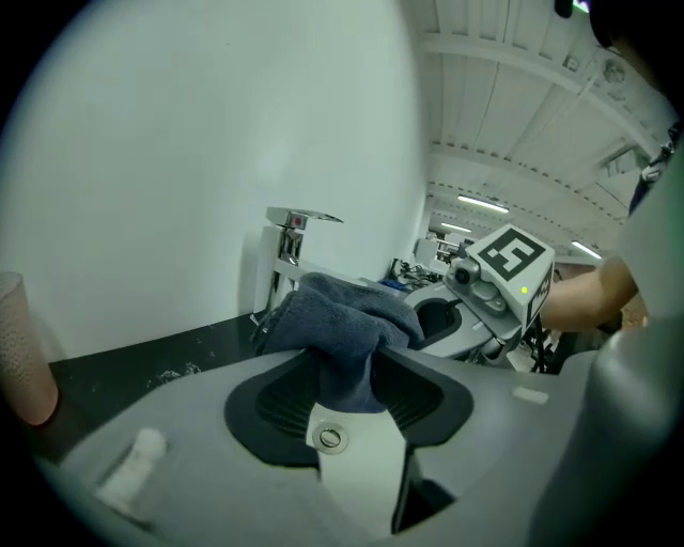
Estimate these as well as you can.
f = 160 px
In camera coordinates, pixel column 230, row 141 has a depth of 140 millimetres.
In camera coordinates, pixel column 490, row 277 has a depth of 126 millimetres.
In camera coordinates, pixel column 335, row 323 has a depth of 88 millimetres.
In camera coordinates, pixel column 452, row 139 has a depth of 1701 millimetres.
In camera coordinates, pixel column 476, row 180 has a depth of 2405 millimetres.
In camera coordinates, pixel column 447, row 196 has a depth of 3366 millimetres.
